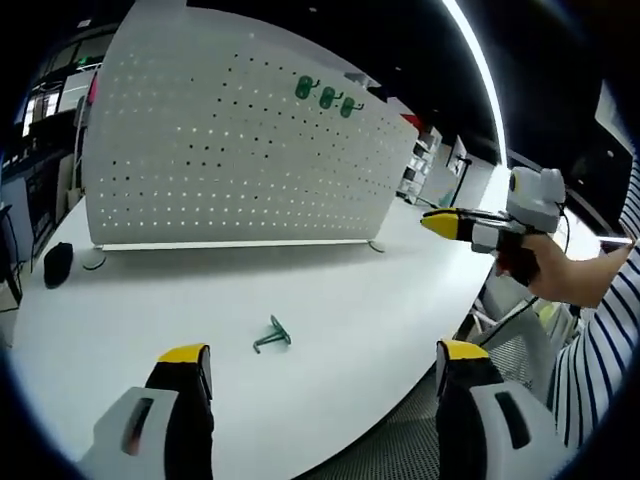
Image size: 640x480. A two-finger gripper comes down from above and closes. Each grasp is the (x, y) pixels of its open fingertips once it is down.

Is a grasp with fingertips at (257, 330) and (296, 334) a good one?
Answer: Yes

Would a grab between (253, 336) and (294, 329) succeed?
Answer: Yes

